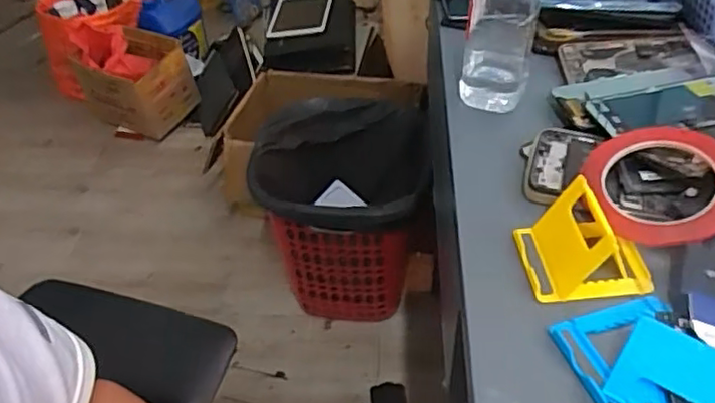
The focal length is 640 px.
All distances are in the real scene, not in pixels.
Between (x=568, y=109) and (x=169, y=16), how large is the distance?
5.229 ft

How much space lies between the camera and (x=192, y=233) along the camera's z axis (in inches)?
60.90

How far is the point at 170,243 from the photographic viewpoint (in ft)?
5.039

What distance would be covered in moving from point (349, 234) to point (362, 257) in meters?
0.068

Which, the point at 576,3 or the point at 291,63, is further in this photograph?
the point at 291,63

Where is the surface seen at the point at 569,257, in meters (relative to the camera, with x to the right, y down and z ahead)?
(0.149, 0.039, 0.451)

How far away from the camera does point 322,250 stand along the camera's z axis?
1158mm

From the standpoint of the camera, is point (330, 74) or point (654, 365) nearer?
point (654, 365)

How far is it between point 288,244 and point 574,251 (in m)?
0.803

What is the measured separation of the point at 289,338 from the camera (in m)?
1.331

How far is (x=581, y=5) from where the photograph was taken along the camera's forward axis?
713 millimetres

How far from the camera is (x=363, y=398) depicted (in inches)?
47.81

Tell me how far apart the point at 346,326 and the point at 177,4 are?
116.3cm

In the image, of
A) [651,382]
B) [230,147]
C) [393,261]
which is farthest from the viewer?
[230,147]

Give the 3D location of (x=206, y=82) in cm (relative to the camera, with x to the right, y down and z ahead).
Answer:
(-46.9, -36.7, 195.7)

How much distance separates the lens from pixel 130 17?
1.903m

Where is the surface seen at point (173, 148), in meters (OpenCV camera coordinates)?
(-0.534, -0.153, 1.838)

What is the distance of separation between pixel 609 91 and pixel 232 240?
108.6 centimetres

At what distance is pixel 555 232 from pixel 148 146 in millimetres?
1562

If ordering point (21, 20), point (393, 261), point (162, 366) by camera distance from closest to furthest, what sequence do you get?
1. point (162, 366)
2. point (393, 261)
3. point (21, 20)

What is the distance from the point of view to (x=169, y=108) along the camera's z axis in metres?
1.813

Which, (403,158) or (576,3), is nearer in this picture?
(576,3)

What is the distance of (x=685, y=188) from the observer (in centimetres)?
49.2
